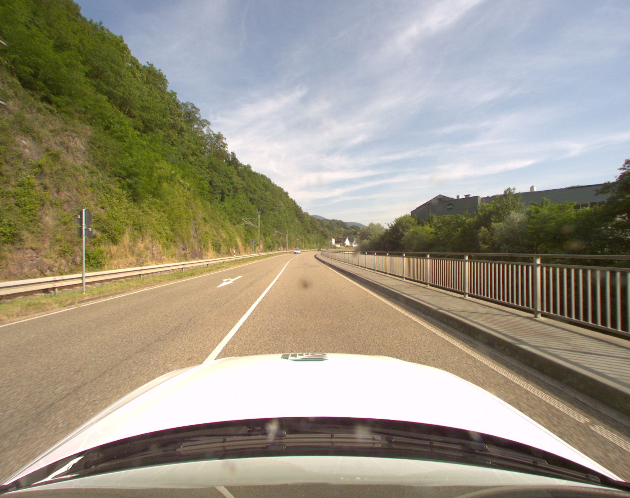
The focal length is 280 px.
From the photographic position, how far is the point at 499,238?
1462 inches

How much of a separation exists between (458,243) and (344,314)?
44.6 m

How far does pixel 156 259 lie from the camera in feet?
90.2

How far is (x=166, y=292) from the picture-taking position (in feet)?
31.4

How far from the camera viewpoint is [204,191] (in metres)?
52.8

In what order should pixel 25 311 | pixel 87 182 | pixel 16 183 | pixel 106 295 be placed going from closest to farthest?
pixel 25 311, pixel 106 295, pixel 16 183, pixel 87 182

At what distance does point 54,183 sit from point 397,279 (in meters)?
21.8

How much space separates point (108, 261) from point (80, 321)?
1793 centimetres

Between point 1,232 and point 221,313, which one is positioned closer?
point 221,313

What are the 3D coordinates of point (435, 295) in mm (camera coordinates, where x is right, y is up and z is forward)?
(3320, -1286, 7955)

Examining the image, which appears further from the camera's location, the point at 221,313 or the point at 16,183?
the point at 16,183

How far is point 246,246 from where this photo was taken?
236ft

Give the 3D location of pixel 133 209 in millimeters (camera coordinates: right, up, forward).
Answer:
(-16395, 3505, 24122)

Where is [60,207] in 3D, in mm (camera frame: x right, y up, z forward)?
(-16828, 2667, 17419)

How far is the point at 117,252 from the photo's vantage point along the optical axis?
2142cm

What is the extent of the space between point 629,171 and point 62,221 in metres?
49.1

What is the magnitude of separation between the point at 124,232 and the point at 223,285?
52.2 ft

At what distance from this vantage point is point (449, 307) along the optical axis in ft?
20.9

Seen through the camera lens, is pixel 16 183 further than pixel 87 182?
No

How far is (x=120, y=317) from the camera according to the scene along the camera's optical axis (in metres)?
6.07

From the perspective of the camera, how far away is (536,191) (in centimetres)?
6834

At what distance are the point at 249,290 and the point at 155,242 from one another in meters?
22.5

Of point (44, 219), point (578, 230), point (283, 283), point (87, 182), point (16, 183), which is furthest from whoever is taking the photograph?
point (578, 230)
